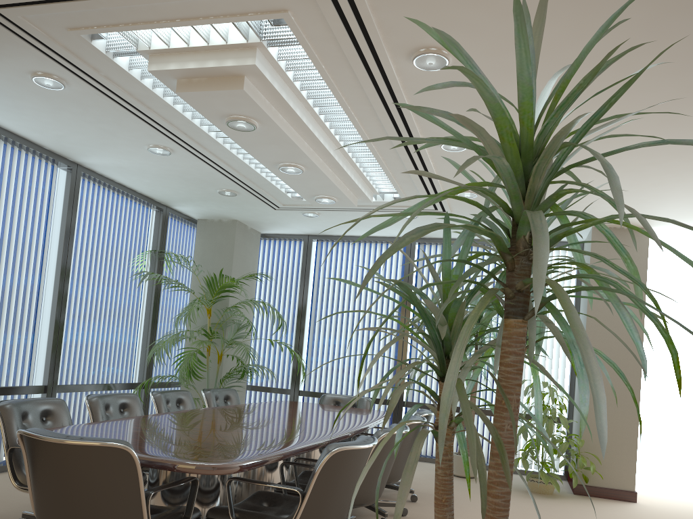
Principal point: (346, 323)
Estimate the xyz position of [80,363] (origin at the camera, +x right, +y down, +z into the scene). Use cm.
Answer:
(-287, 44, 644)

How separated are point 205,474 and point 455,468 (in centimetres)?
483

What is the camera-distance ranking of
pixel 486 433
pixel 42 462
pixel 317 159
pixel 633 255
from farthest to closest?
pixel 486 433, pixel 633 255, pixel 317 159, pixel 42 462

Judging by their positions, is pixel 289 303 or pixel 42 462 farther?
pixel 289 303

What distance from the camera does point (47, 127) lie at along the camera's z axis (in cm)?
507

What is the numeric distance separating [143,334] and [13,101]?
11.4 feet

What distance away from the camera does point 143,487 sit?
2701 millimetres

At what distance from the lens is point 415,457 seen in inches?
43.1

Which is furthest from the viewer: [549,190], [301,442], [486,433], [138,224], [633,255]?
[486,433]

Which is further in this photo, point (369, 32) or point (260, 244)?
point (260, 244)

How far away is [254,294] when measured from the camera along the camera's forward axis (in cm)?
876

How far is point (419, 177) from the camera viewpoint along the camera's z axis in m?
5.55

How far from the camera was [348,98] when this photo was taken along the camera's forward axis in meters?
4.00

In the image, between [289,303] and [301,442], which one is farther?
[289,303]

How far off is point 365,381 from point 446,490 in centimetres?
720

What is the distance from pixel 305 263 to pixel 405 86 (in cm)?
504

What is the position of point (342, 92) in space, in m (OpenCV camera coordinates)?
(-0.03, -1.52, 3.93)

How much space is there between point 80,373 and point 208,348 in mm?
1385

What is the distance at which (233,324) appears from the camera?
322 inches

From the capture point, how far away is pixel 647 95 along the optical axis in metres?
3.61

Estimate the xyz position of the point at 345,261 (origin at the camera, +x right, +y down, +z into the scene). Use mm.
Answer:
(-15, -892, 8610)

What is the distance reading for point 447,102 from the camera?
3936 millimetres

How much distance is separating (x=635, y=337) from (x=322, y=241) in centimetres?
762
